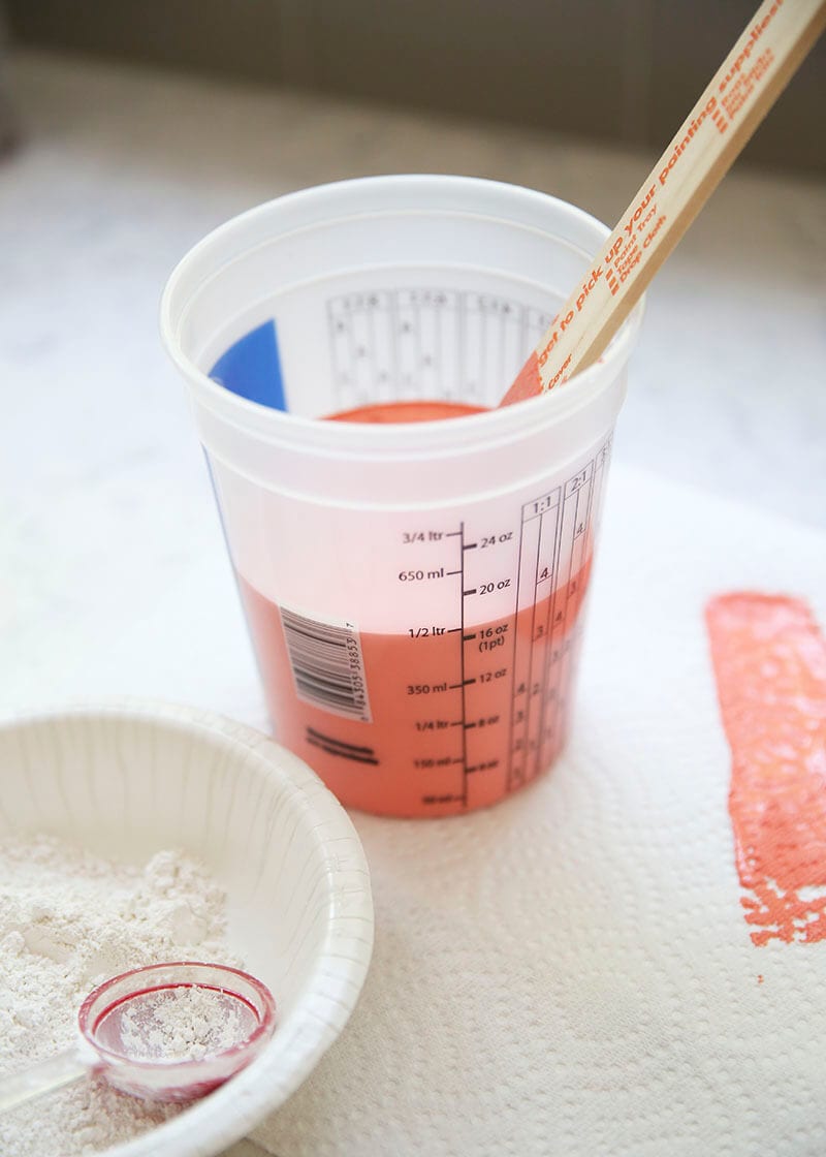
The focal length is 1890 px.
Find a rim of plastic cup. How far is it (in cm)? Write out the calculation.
Pixel: (410, 431)
Edges: (160, 319), (639, 326)
Size in the image = √((639 - 160)² + (326 - 319)²) = 479 px
Actual size ≈ 11.0 cm
Distance = focal length · actual size / size in the image = 1890 · 11.0 / 479 = 43.4 cm
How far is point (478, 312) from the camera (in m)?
0.530
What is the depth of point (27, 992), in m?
0.458
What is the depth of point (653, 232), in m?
0.427
